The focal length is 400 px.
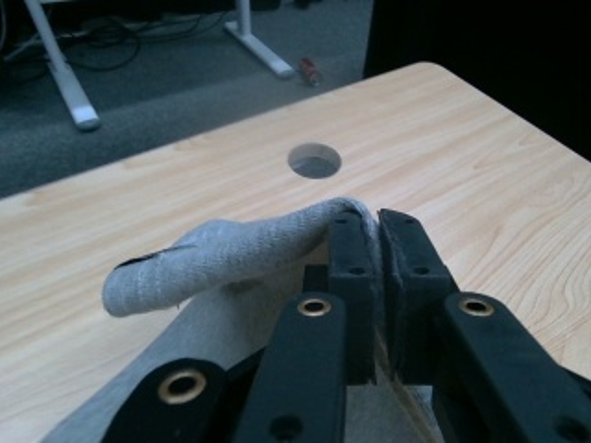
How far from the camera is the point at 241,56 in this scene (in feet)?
5.788

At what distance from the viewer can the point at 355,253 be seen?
0.086 meters

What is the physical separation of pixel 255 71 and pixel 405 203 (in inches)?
59.18

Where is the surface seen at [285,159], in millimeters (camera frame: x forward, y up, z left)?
(373, 57, 8)

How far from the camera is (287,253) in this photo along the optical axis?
0.150m

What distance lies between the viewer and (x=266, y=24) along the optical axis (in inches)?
77.67

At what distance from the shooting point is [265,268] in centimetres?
16.3

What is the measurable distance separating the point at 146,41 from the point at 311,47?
72.0cm

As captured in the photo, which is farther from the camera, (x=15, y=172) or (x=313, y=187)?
(x=15, y=172)

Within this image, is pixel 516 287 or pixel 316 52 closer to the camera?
pixel 516 287

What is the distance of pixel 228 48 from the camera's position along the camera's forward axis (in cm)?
179.6

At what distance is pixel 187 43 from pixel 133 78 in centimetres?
34.1

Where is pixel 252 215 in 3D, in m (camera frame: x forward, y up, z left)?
(0.327, 0.005, 0.034)

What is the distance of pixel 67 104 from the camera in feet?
4.668

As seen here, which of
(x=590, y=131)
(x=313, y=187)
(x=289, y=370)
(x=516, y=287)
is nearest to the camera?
(x=289, y=370)

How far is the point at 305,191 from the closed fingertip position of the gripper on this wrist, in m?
0.238

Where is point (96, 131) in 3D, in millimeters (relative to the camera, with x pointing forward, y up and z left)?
(1387, 297, 654)

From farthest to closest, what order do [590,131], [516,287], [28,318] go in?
[590,131], [516,287], [28,318]

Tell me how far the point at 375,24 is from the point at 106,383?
1.375 metres

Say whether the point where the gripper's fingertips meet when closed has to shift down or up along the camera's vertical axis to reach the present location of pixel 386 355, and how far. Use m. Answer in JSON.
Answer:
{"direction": "down", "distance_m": 0.023}

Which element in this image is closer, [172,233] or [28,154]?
[172,233]

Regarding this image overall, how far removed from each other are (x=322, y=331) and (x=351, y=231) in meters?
0.036

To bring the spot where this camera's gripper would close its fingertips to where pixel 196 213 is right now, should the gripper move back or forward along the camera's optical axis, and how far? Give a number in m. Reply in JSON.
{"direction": "forward", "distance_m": 0.214}

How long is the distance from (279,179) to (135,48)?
66.74 inches

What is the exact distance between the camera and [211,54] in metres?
1.757

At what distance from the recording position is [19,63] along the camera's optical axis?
1.617 metres

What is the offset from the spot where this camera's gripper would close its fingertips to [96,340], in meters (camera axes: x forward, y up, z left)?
(0.145, -0.066, 0.141)
